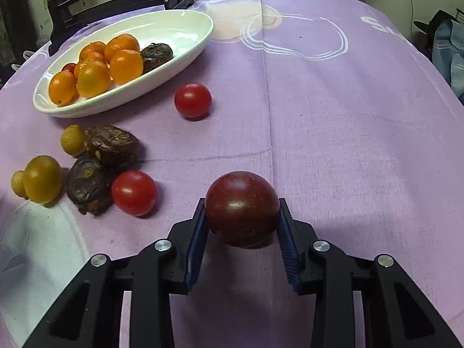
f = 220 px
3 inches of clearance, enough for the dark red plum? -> yep
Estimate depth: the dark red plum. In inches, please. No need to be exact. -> 4 inches
